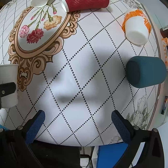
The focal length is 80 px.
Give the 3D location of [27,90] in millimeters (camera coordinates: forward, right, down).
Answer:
(203, -175, 19)

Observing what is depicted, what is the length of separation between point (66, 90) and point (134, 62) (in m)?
0.201

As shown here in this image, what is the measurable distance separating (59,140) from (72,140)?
0.045 m

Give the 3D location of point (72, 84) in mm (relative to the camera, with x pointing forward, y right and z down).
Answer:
(217, -30, 0)

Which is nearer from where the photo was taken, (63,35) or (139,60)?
(139,60)

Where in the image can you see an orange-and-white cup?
[137,25]

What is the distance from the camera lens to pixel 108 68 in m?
0.224

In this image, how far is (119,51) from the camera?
225 mm

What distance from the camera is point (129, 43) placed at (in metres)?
0.228

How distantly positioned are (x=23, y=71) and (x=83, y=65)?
193mm

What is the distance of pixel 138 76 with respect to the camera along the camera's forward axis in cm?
16.5

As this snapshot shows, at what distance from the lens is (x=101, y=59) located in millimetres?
221

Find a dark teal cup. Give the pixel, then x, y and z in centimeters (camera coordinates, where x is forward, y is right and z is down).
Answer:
[145, 72], at (14.7, 14.8, -2.9)

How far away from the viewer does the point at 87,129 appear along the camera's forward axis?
22.9 cm

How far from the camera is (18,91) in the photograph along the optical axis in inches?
7.81

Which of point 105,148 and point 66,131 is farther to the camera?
point 105,148

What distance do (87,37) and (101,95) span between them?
0.177 metres

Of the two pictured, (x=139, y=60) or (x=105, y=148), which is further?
(x=105, y=148)

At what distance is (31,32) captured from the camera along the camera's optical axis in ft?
0.625

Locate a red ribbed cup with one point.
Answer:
(86, 4)
